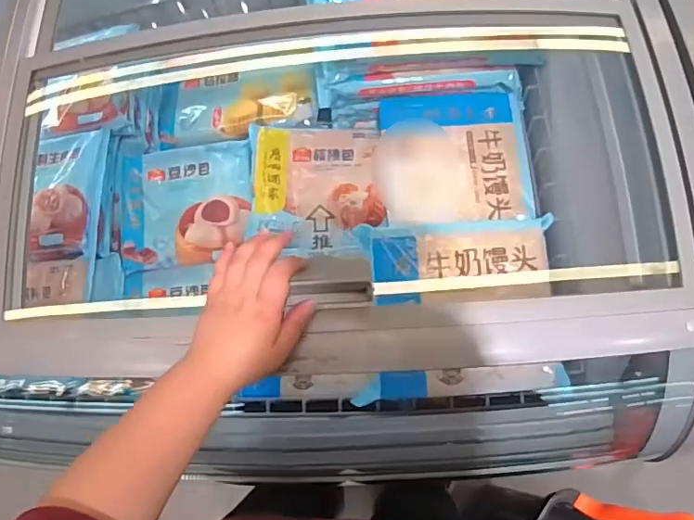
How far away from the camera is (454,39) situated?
2.351 feet

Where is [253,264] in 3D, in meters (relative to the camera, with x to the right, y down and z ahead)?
(-0.075, 0.004, 0.460)

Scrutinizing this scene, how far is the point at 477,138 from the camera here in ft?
2.614

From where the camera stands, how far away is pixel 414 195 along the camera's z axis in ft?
2.639

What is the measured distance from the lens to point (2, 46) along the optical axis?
0.557 meters

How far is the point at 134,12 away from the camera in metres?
0.874

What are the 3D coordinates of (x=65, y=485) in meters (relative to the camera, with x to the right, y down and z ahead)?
(-0.181, 0.148, 0.321)

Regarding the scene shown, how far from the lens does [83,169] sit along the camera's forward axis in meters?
0.788

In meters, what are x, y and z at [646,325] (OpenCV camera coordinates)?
(0.268, 0.056, 0.459)

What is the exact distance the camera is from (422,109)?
0.820m

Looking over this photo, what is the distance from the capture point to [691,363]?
453 millimetres

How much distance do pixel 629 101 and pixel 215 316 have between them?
46.4 centimetres

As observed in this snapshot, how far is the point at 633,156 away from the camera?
1.767 ft
